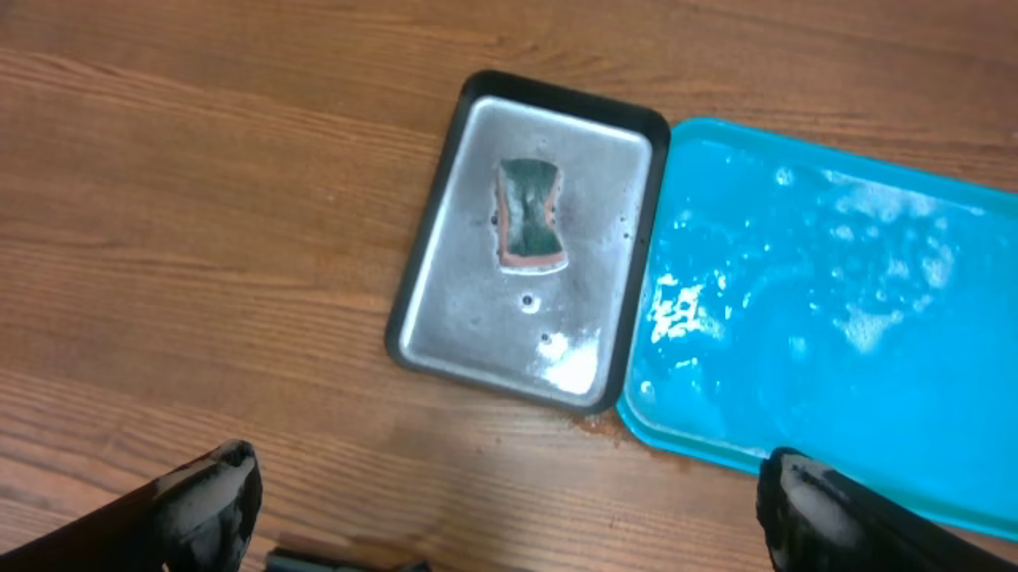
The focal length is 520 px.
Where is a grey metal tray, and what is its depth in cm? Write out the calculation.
Pixel: (514, 310)
Edges: (496, 387), (574, 91)
Apparent size = √((574 − 496)² + (387 − 91)²) = 306 px
Physical size ≈ 27.2 cm
Distance = focal length × physical size ÷ apparent size = 520 × 27.2 ÷ 306 = 46.2 cm
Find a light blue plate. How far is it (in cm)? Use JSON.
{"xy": [824, 342], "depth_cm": 44.2}
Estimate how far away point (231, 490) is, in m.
0.086
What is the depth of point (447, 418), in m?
0.417
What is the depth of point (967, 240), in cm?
47.1
